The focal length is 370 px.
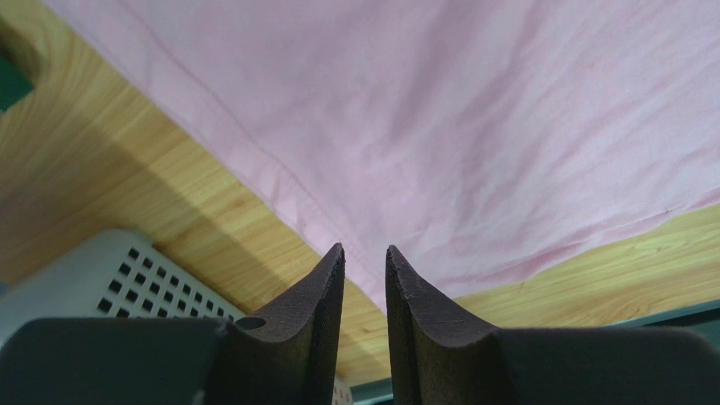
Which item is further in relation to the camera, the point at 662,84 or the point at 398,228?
the point at 398,228

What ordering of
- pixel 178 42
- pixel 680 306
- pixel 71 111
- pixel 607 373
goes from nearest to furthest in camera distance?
pixel 607 373
pixel 178 42
pixel 71 111
pixel 680 306

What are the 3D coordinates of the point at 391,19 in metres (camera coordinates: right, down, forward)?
(0.013, -0.078, 0.156)

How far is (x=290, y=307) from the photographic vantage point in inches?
3.30

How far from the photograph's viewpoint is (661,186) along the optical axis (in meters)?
0.205

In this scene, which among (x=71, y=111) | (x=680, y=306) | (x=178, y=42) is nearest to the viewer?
(x=178, y=42)

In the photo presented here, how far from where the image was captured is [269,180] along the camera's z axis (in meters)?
0.215

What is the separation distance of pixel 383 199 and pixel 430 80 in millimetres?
76

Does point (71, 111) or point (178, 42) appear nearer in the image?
point (178, 42)

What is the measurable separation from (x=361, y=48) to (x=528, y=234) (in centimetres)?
15.6

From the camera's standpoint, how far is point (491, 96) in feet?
0.579

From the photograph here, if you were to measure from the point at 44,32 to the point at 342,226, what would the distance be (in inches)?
6.84

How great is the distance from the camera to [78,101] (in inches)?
7.42

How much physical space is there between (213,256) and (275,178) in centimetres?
9.0

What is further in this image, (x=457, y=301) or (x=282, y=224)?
(x=457, y=301)

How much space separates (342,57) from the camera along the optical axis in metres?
0.168

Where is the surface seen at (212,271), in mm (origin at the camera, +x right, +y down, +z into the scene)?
(-109, 51, 274)

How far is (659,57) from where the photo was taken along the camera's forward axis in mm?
160

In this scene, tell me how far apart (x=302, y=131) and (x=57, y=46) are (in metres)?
0.116

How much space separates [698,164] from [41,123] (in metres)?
0.352

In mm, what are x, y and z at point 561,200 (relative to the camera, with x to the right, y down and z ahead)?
(119, -1, 215)

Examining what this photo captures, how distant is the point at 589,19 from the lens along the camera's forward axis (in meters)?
0.152

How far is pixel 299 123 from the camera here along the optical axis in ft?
0.625
